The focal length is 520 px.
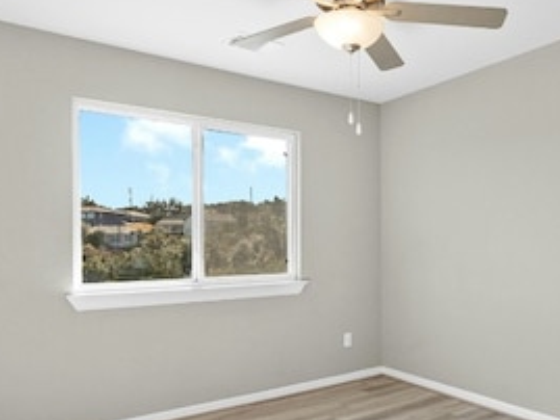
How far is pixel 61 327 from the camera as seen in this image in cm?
368

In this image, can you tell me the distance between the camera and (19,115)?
3.67 metres

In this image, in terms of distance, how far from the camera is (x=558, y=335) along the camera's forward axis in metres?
3.03

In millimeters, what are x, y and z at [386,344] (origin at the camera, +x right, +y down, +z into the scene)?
(1007, 1246, 4686)

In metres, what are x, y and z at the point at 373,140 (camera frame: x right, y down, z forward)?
(0.91, -0.64, 4.84)

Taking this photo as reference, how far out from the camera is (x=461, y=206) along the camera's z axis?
389cm

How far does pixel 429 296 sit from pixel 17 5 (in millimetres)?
3255

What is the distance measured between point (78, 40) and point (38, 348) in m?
1.93

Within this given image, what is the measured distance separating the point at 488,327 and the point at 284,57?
2422 millimetres

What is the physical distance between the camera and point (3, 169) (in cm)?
361

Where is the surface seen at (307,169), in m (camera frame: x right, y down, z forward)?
(0.29, -0.33, 4.54)

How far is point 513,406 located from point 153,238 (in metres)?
2.81

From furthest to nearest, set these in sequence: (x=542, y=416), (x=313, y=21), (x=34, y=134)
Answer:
(x=34, y=134), (x=542, y=416), (x=313, y=21)

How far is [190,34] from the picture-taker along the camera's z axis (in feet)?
11.7

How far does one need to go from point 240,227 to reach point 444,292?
5.58 ft

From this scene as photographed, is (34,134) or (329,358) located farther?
(329,358)

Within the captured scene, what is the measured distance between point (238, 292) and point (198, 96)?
1.45 metres

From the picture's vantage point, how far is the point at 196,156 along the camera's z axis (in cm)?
418

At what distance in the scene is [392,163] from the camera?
15.4 ft

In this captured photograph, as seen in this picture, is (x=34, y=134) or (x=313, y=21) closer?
(x=313, y=21)

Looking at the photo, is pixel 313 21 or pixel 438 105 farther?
pixel 438 105

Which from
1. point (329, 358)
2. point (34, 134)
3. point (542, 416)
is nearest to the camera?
point (542, 416)

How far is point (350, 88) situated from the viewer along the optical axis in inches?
175
